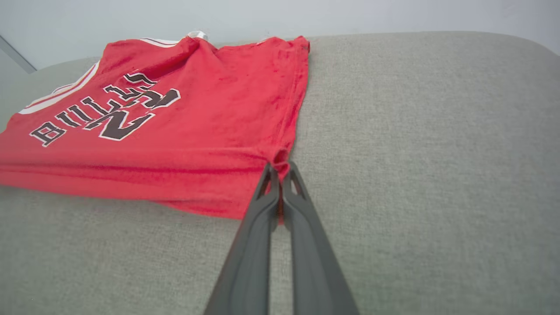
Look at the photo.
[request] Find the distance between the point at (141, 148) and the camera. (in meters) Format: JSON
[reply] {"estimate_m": 0.20}
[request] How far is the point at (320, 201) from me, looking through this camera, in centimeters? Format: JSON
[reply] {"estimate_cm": 16}
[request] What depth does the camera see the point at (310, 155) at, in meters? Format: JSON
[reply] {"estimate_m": 0.19}
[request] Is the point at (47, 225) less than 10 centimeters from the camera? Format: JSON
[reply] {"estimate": false}
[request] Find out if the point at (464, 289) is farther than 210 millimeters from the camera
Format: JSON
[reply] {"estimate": false}
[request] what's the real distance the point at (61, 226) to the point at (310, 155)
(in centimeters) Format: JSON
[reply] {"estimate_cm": 23}
